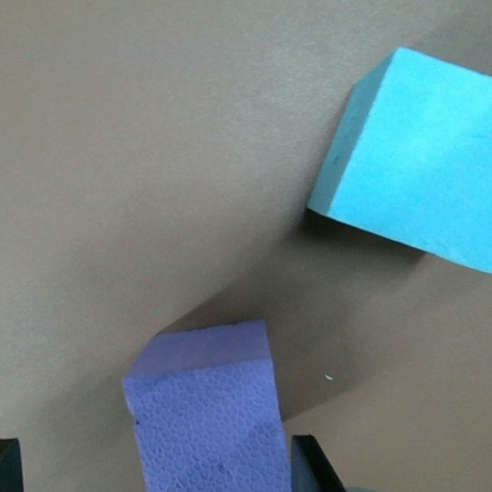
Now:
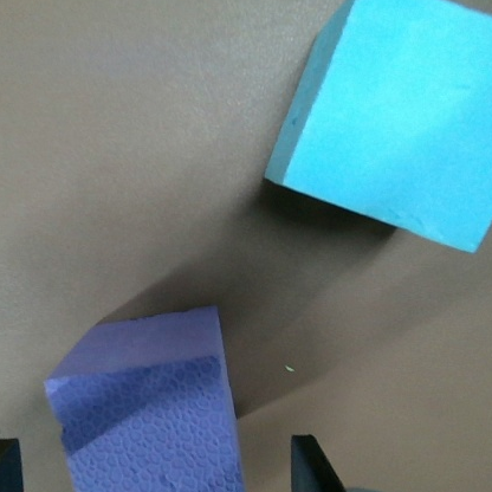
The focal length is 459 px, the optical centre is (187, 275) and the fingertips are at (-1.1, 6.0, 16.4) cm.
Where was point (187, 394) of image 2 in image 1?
[243, 392]
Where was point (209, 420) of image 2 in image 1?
[263, 415]
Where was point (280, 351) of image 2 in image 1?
[321, 362]
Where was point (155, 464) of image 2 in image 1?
[214, 453]
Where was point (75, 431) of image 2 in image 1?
[146, 423]
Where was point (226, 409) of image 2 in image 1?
[277, 406]
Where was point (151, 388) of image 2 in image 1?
[213, 387]
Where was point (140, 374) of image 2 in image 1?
[202, 375]
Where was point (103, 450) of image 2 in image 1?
[170, 440]
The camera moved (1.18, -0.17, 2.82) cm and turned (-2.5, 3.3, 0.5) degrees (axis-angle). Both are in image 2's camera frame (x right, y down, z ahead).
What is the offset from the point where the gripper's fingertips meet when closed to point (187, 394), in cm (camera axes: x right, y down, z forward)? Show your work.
In image 1: (243, 392)
Lens distortion: small
Corrected for the turn = (243, 392) rotated by (2.5, -3.3, -0.5) degrees = (217, 370)
Parallax in x = 217 - 187 = 30 px
Pixels from centre = 217 - 187 = 30 px
Depth = (focal length * move right - pixels from centre * move ahead) / parallax = (459 * 1.18 - 30 * 2.82) / 30 = (541.62 - 84.6) / 30 = 457.02 / 30 = 15.2 cm
Right of the camera = (x - centre x) * depth / focal length = (187 - 187) * 15.2 / 459 = 0.0 cm
Down from the camera = (y - centre y) * depth / focal length = (394 - 275) * 15.2 / 459 = 3.9 cm
From the fingertips = (right, down, depth) - fingertips = (0.0, 3.9, 15.2) - (-1.1, 6.0, 16.4) = (1.1, -2.1, -1.2) cm
Between the fingers? no
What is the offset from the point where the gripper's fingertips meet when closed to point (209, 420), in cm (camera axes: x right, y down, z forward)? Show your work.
In image 1: (263, 415)
Lens distortion: small
Corrected for the turn = (263, 415) rotated by (2.5, -3.3, -0.5) degrees = (236, 392)
Parallax in y = 392 - 420 = -28 px
Pixels from centre = 392 - 275 = 117 px
Depth = (focal length * move down - pixels from centre * move ahead) / parallax = (459 * (-0.17) - 117 * 2.82) / (-28) = (-78.03 - 329.94) / (-28) = -407.97 / (-28) = 14.6 cm
Right of the camera = (x - centre x) * depth / focal length = (209 - 187) * 14.6 / 459 = 0.7 cm
Down from the camera = (y - centre y) * depth / focal length = (420 - 275) * 14.6 / 459 = 4.6 cm
From the fingertips = (right, down, depth) - fingertips = (0.7, 4.6, 14.6) - (-1.1, 6.0, 16.4) = (1.8, -1.4, -1.8) cm
Between the fingers? maybe
